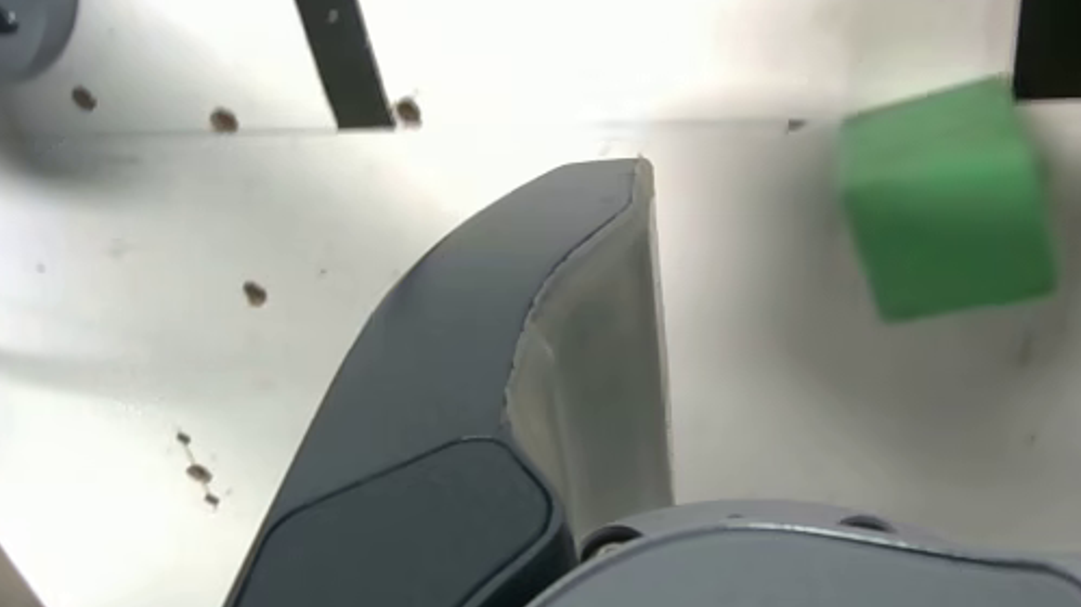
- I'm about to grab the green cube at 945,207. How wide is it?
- 0.040 m.
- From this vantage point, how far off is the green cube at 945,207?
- 0.180 m.
